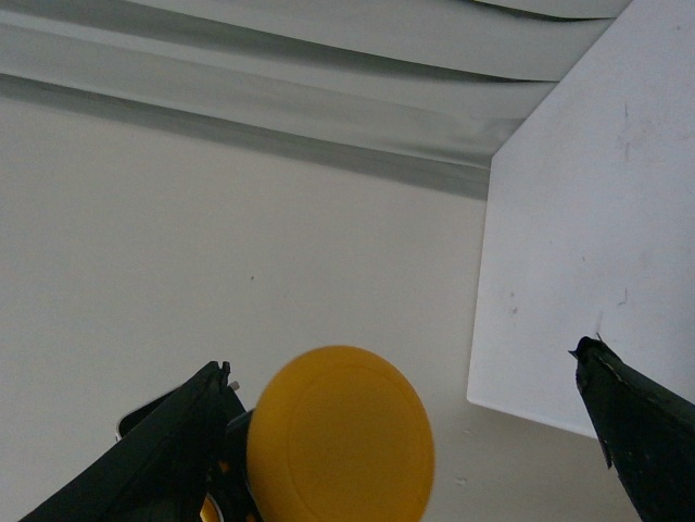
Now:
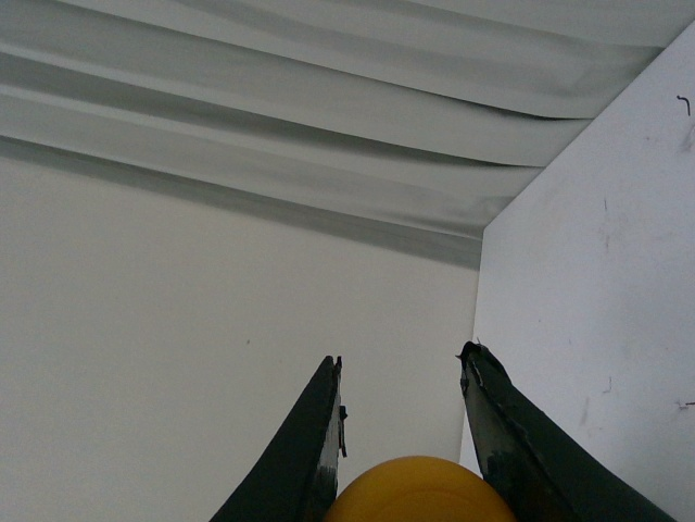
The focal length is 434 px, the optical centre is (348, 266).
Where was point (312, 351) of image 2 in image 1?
[317, 284]
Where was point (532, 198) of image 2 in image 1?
[545, 116]
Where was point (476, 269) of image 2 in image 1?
[483, 199]
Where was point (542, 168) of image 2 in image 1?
[556, 82]
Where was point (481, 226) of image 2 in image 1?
[489, 154]
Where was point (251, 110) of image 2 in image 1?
[243, 22]
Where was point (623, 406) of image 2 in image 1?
[640, 315]
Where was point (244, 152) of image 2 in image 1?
[239, 77]
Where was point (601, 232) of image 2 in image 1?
[620, 140]
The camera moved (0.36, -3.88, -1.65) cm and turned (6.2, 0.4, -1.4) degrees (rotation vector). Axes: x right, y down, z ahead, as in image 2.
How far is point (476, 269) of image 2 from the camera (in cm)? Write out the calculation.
Match in image 1: (483, 199)
Lens distortion: small
With the camera's turn undone = (483, 199) rotated by (-6.2, -0.4, 1.4) degrees = (479, 250)
Disparity in y = 250 - 269 = -19 px
Pixels from centre = 250 - 266 = -16 px
Depth = (focal length * move down - pixels from centre * move ahead) / disparity = (434 * (-3.88) - (-16) * (-1.65)) / (-19) = (-1683.92 - 26.4) / (-19) = -1710.32 / (-19) = 90.0 cm
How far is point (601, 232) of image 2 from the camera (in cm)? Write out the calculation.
Match in image 1: (620, 140)
Lens distortion: small
With the camera's turn undone = (620, 140) rotated by (-6.2, -0.4, 1.4) degrees = (612, 196)
Disparity in y = 196 - 232 = -36 px
Pixels from centre = 196 - 266 = -70 px
Depth = (focal length * move down - pixels from centre * move ahead) / disparity = (434 * (-3.88) - (-70) * (-1.65)) / (-36) = (-1683.92 - 115.5) / (-36) = -1799.42 / (-36) = 50.0 cm
